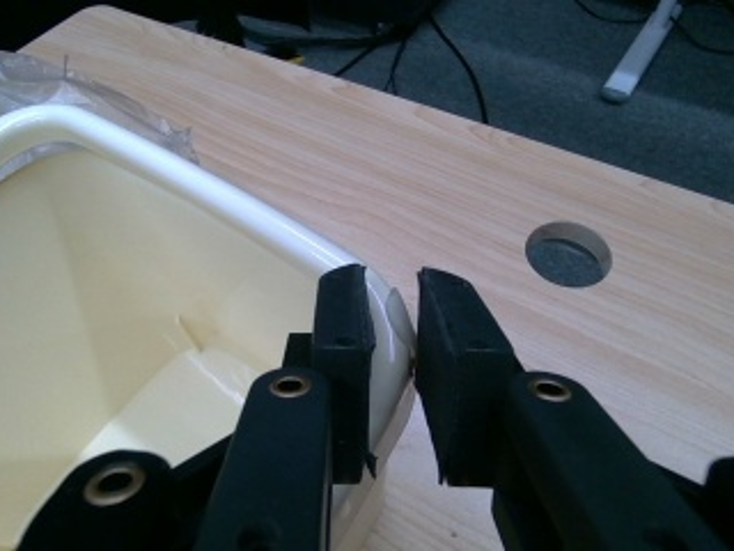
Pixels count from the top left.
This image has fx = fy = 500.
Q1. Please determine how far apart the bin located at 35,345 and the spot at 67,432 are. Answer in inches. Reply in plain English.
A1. The bin located at 35,345 and the spot at 67,432 sit about 2.2 inches from each other.

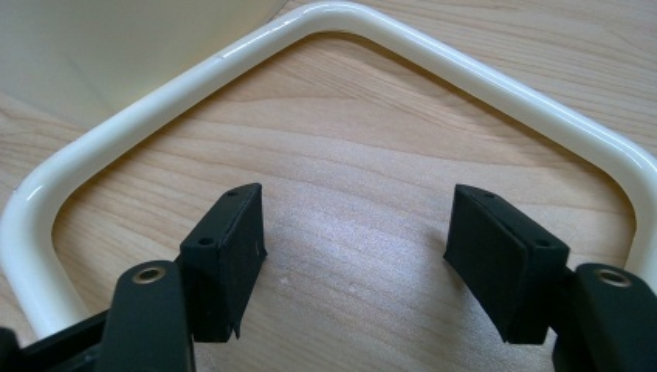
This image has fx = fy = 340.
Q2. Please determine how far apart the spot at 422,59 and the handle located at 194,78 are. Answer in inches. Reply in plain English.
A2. The spot at 422,59 and the handle located at 194,78 sit about 3.7 inches from each other.

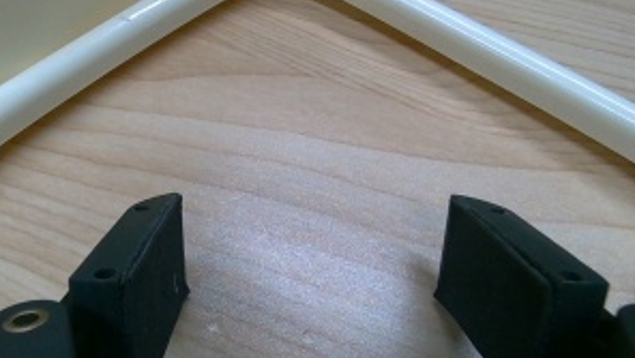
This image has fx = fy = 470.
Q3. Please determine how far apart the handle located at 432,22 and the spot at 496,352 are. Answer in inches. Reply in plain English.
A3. The handle located at 432,22 and the spot at 496,352 sit about 4.0 inches from each other.

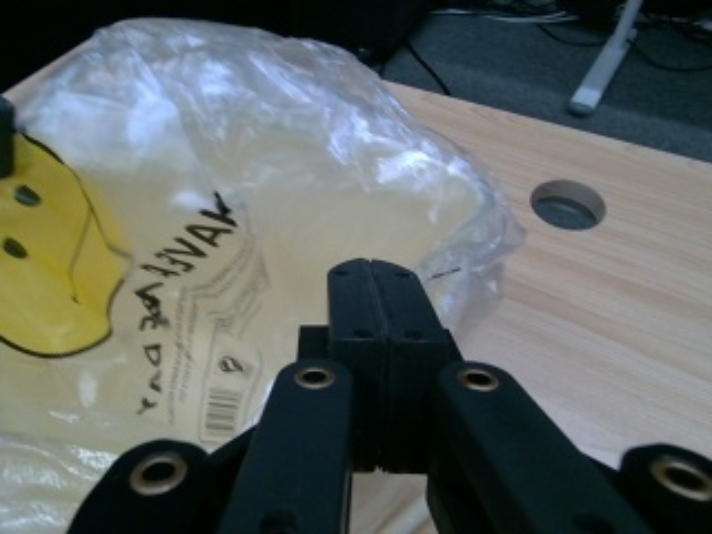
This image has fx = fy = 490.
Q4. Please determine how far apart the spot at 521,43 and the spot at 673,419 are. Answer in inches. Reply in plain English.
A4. The spot at 521,43 and the spot at 673,419 sit about 66.2 inches from each other.

